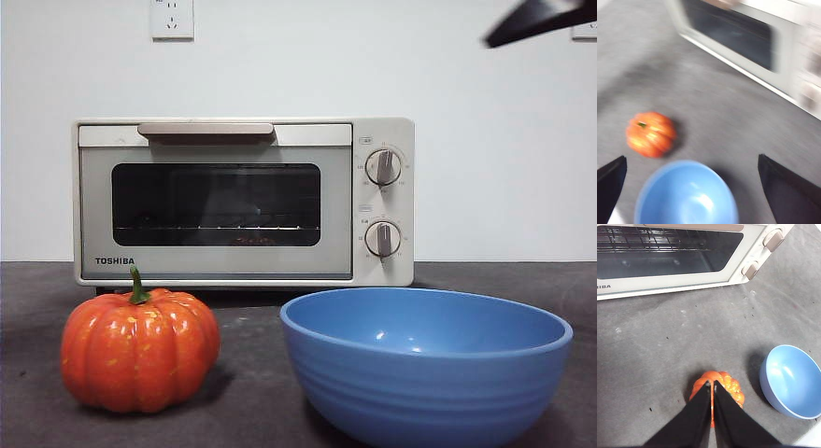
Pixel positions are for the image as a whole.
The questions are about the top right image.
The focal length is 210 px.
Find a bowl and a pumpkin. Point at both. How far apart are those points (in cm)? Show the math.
Bowl: at (686, 196), depth ≈ 33.8 cm
Pumpkin: at (651, 133), depth ≈ 36.4 cm
Difference across the image ≈ 11.5 cm
Depth difference = 36.4 − 33.8 = 2.6 cm
Distance = √(difference across the image² + depth difference²) = √(11.5² + 2.6²) = 11.8 cm
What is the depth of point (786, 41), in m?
0.258
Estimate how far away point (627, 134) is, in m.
0.438
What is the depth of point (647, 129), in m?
0.369
